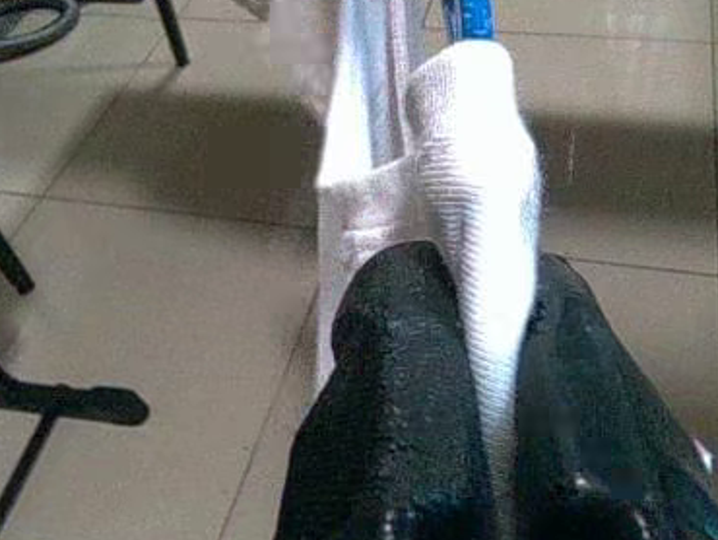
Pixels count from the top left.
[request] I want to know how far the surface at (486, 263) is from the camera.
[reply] 7.1 cm
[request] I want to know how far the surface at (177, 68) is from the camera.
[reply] 151.6 cm
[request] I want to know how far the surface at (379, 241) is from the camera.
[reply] 10.2 cm
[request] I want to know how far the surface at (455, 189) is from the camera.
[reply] 7.1 cm
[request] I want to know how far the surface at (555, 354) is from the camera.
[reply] 6.6 cm
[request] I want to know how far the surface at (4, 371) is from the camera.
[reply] 108.2 cm
